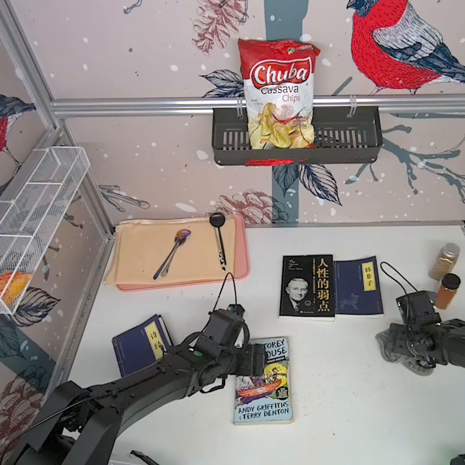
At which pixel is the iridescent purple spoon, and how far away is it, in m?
(162, 270), 1.118 m
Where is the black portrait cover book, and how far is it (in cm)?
(308, 281), 106.8 cm
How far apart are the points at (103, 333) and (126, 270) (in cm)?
20.3
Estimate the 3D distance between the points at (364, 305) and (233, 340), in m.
0.441
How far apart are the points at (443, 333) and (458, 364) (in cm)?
5.5
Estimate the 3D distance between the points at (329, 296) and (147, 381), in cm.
60.3
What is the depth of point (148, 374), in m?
0.560
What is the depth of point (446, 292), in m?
0.966
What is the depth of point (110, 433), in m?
0.434
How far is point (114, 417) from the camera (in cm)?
44.7
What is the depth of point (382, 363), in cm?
93.3
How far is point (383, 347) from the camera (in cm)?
93.7
